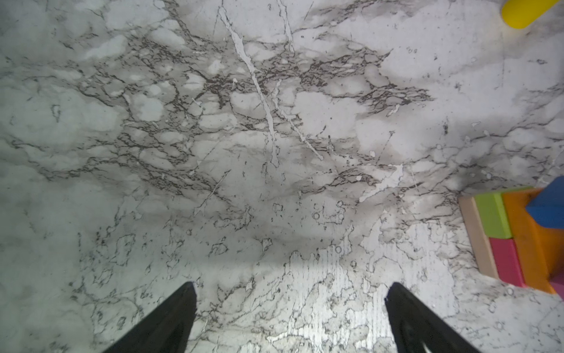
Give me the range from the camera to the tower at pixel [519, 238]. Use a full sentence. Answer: Looking through the camera, the tower at pixel [519, 238] is about 130 mm away.
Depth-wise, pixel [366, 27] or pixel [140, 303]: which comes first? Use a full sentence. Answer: For pixel [366, 27] versus pixel [140, 303], closer to the camera is pixel [140, 303].
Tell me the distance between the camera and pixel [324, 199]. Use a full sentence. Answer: The estimated depth of pixel [324, 199] from the camera is 167 mm.
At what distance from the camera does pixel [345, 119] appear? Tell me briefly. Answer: The picture puts pixel [345, 119] at a depth of 177 mm.
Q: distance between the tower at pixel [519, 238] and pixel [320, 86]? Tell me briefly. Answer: Straight-line distance, the tower at pixel [519, 238] to pixel [320, 86]: 178 mm.
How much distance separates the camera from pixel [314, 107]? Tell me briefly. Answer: The distance from the camera to pixel [314, 107] is 178 mm.
